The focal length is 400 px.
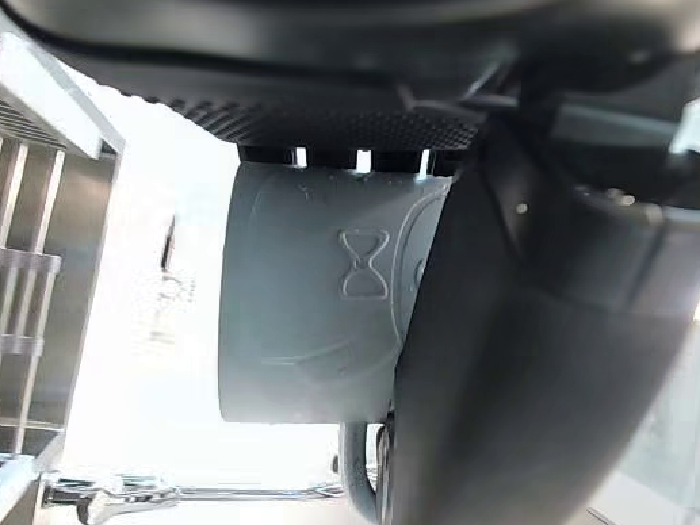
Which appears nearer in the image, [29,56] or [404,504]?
[404,504]

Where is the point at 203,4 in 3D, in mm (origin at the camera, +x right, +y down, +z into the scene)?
(-14, -26, 42)

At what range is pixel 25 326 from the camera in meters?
0.44

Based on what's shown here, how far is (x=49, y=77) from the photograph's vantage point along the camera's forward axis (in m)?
0.31

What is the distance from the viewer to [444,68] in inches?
1.79

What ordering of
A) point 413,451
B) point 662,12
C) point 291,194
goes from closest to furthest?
point 662,12 < point 413,451 < point 291,194

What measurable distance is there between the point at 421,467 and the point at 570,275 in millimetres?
40

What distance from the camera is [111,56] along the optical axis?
4.8 centimetres

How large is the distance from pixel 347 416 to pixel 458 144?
2.31 inches

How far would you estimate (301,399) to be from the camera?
85 millimetres

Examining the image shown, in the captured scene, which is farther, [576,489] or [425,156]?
[425,156]

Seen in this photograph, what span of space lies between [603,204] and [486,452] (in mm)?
37

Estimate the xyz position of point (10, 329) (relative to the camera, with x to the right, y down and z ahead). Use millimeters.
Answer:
(-348, 69, 429)

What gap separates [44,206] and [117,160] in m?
0.12

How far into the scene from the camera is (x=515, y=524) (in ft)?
0.20

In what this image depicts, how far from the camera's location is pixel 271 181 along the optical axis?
3.50 inches

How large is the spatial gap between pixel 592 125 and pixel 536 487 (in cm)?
5.0

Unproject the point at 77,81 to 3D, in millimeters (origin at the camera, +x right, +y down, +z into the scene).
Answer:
(-235, -157, 364)

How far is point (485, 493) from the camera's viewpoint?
0.195 ft

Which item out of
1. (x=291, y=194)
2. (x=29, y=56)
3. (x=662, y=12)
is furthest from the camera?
(x=29, y=56)

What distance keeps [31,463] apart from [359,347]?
544mm

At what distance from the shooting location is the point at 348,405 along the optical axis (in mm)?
85

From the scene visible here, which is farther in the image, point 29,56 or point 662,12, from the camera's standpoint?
point 29,56
